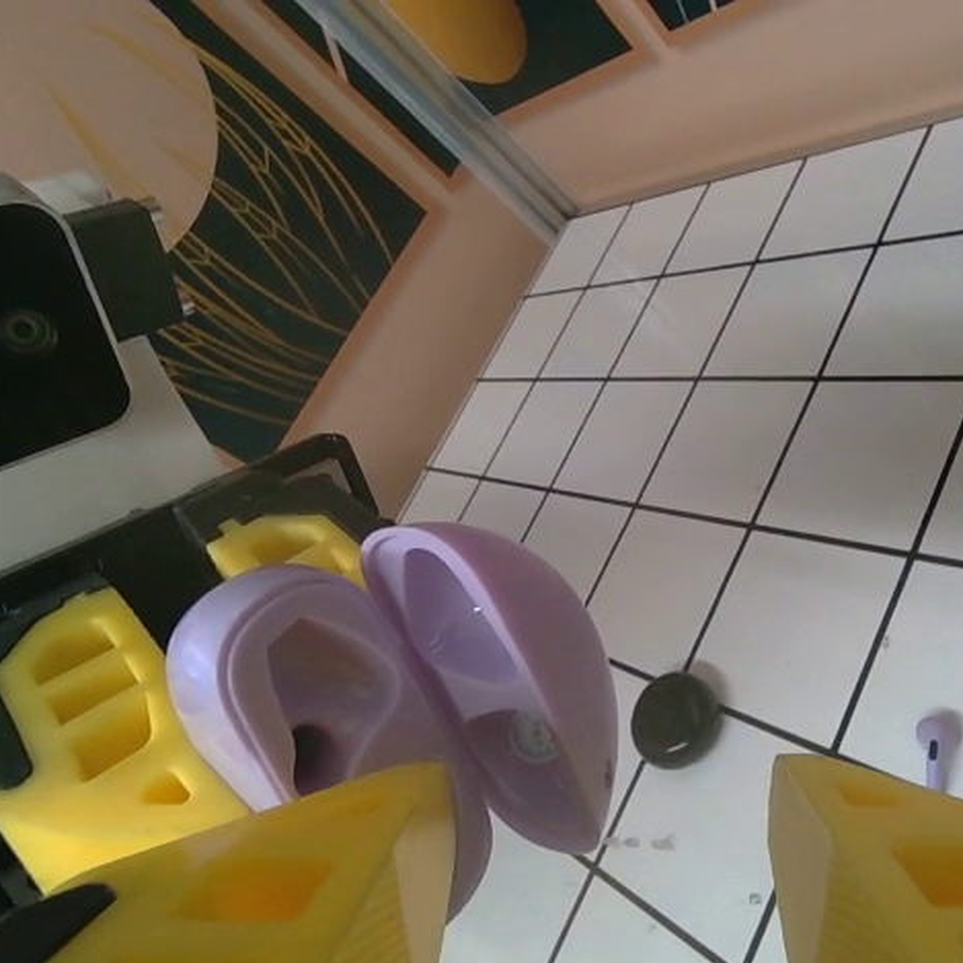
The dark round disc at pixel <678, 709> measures 4.7 cm across.
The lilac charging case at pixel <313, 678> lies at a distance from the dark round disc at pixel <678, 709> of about 33.4 cm.
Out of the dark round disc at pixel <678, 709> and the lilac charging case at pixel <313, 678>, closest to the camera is the lilac charging case.
